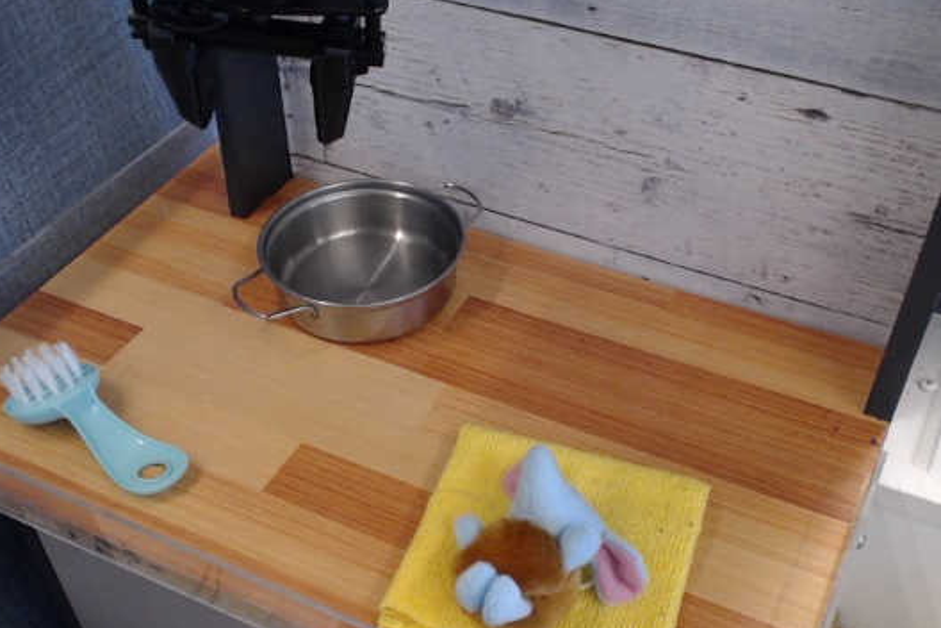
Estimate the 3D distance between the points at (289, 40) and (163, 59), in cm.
5.1
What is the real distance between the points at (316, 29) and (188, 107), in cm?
6.5
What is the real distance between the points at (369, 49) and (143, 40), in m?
0.09
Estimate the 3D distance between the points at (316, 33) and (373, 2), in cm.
2.9
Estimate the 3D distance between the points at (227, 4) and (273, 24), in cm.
2.7
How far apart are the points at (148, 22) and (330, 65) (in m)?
0.07
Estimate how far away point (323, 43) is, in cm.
43.1
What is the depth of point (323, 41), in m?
0.43
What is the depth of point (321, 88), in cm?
43.9
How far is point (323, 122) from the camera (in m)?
0.46
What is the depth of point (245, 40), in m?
0.43
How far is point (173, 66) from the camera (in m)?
0.43
